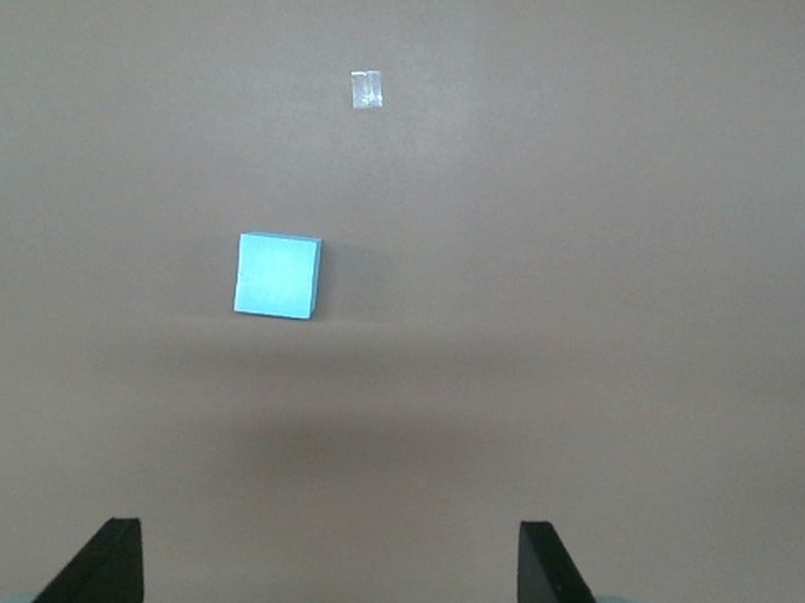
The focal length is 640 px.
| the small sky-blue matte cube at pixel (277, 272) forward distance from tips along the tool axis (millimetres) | 341 |
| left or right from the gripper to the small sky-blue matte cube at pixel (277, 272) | left |
